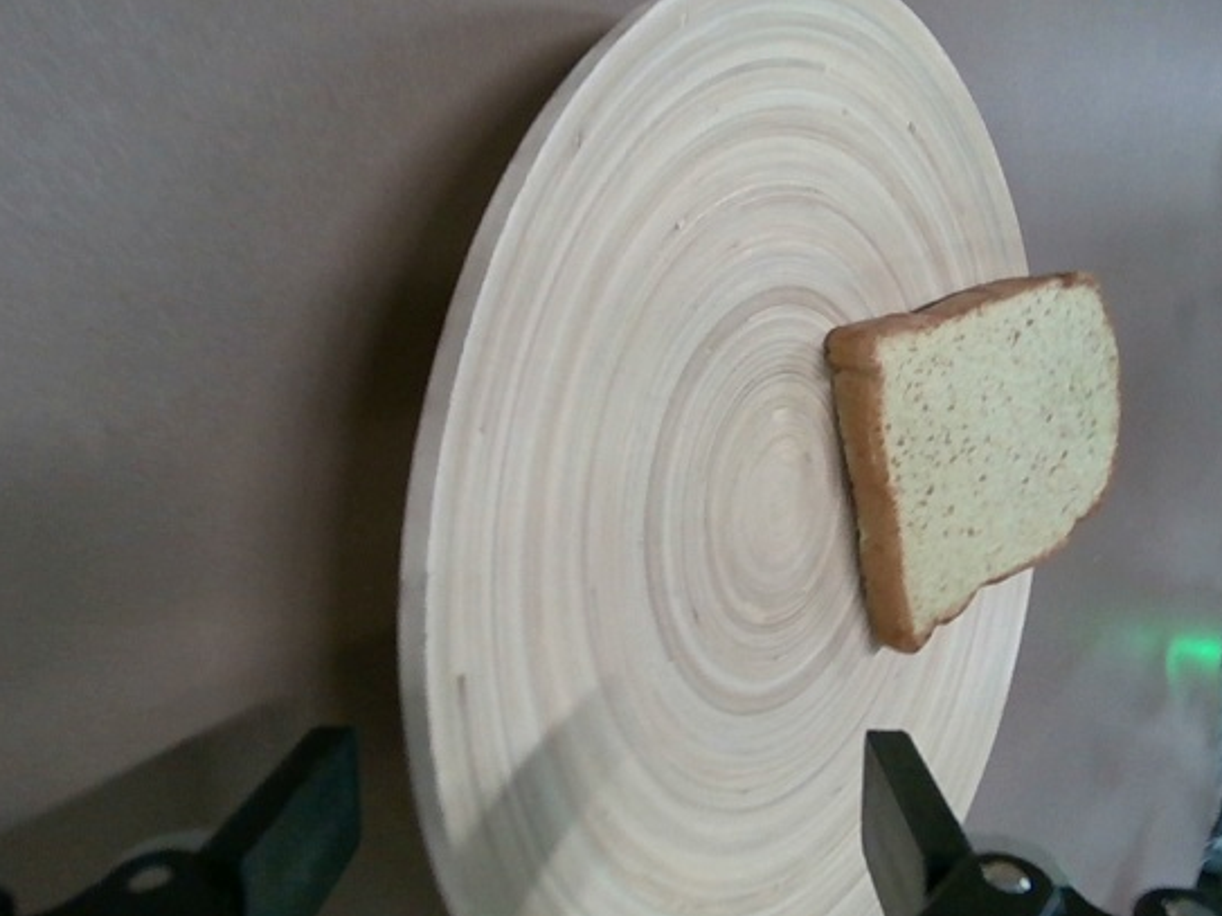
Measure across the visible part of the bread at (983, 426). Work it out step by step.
Real span ≈ 10.7 cm
Edge pixels: (962, 293), (1007, 576)
Apparent span = √((1007 - 962)² + (576 - 293)²) = 287 px
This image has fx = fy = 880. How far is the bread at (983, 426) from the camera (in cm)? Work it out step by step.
Depth = focal length × real span / apparent span = 880 × 10.7 / 287 = 32.8 cm
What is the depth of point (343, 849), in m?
0.14
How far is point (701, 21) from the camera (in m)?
0.19
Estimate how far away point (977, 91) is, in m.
0.40
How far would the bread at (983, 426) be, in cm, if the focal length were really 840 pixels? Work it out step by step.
Depth = focal length × real span / apparent span = 840 × 10.7 / 287 = 31.3 cm
